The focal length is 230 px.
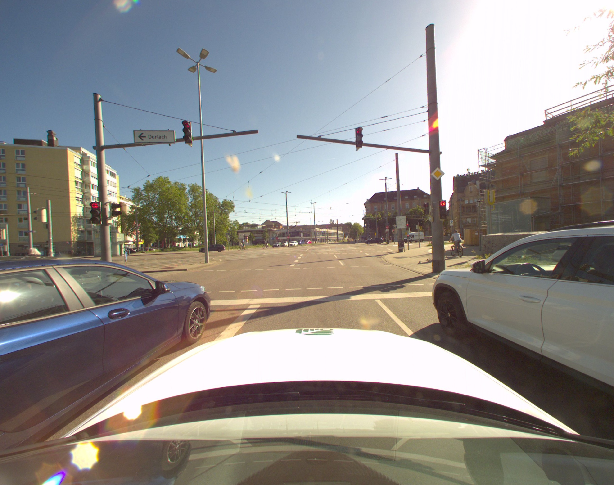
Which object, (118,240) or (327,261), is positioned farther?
(118,240)

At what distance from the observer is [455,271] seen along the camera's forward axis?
355 centimetres

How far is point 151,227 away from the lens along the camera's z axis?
62.4 meters

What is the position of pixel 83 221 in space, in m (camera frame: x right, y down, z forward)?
(-52.34, -4.46, 52.74)

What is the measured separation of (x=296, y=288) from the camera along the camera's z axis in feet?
24.9

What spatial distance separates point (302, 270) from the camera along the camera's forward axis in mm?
12491

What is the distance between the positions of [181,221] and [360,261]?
196 feet

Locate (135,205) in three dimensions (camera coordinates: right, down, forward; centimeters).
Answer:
(-4466, -887, 5849)

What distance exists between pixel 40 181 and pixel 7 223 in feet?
33.2

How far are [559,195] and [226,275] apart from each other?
1235 inches

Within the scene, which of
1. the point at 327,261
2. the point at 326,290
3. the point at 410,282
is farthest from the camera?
the point at 327,261

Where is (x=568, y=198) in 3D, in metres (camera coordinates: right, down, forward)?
(26.16, -4.28, 23.35)

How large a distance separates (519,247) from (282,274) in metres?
9.24

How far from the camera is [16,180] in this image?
46284 mm

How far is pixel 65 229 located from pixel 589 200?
81.9m

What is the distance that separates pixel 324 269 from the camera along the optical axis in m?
12.5

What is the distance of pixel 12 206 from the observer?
4594 centimetres

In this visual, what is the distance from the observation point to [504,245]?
9.09 feet

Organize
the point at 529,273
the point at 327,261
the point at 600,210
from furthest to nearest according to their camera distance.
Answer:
the point at 600,210, the point at 327,261, the point at 529,273

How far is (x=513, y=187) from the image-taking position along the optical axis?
26.9m

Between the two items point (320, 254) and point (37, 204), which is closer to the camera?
point (320, 254)

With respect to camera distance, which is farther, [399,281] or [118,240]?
[118,240]

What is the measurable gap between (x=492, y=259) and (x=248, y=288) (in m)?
6.62
